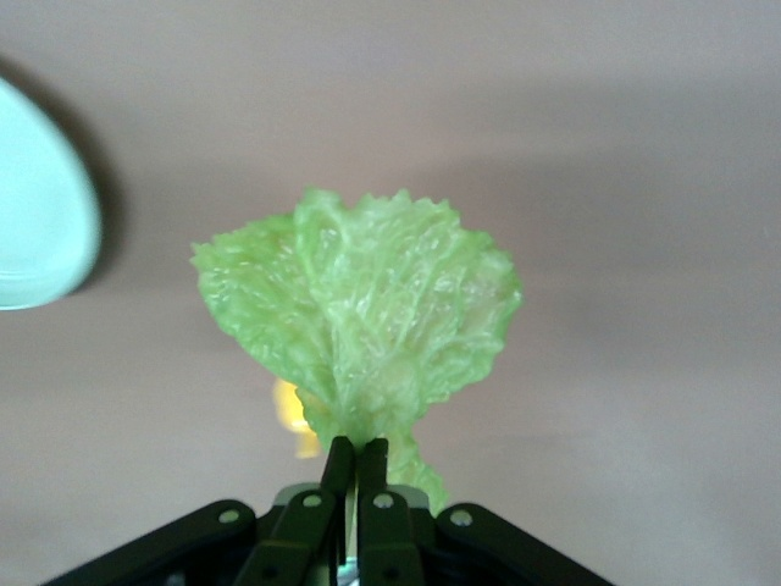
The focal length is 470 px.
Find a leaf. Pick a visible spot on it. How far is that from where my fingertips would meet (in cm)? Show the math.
Where the fingertips would meet: at (362, 467), depth ~ 16.4 cm
Leaf: at (361, 304), depth ~ 14.4 cm
Ahead = object depth - fingertip depth = 14.4 - 16.4 = -2.0 cm
Right of the fingertips ~ 0.1 cm
Down from the fingertips ~ -5.7 cm
Straight-line distance = sqrt(ahead**2 + right**2 + down**2) = sqrt((-2.0)**2 + 0.1**2 + (-5.7)**2) = 6.0 cm
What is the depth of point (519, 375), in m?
0.458
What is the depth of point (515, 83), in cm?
32.4
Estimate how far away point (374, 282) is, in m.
0.143
